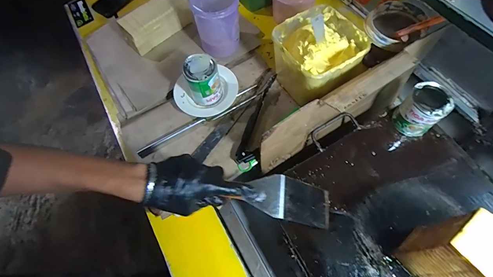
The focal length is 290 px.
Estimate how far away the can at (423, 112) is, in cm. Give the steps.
Edges: (396, 130), (444, 88)
Real size: about 12.8 cm
Size in the image = sqrt((444 - 396)^2 + (130 - 88)^2) = 64 px
Distance = focal length * real size / size in the image = 290 * 12.8 / 64 = 58.0 cm
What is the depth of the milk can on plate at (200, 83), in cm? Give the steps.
Edges: (195, 54), (210, 105)
Real size: about 11.8 cm
Size in the image = sqrt((210 - 195)^2 + (105 - 54)^2) = 53 px
Distance = focal length * real size / size in the image = 290 * 11.8 / 53 = 64.6 cm
